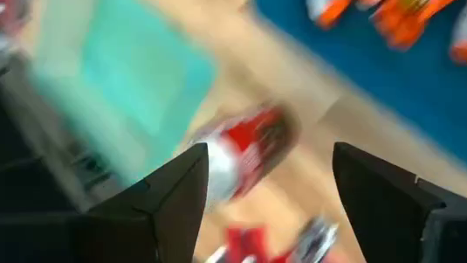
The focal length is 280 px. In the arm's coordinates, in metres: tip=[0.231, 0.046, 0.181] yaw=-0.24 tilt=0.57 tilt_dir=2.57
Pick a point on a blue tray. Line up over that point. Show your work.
Blue tray: at (463, 106)
Spot straight below the gripper: (363, 94)
Gap right in the picture ≈ 0.078 m
Gap up in the picture ≈ -0.005 m
Picture right, in the arm's axes = (cos(yaw), sin(yaw)) = (cos(-0.24), sin(-0.24)) = (0.971, -0.238)
Picture up, in the arm's axes = (-sin(yaw), cos(yaw)) = (0.238, 0.971)
Move = gap right * picture right + gap up * picture up = 0.078 * (0.971, -0.238) + (-0.005) * (0.238, 0.971) = (0.075, -0.023) m
Target = tip + move = (0.231, 0.046) + (0.075, -0.023) = (0.306, 0.023) m
Distance to move = sqrt(0.075^2 + (-0.023)^2) = 0.078 m
Lined up before the move (within 0.02 m)? 0.078 >= 0.02, so no
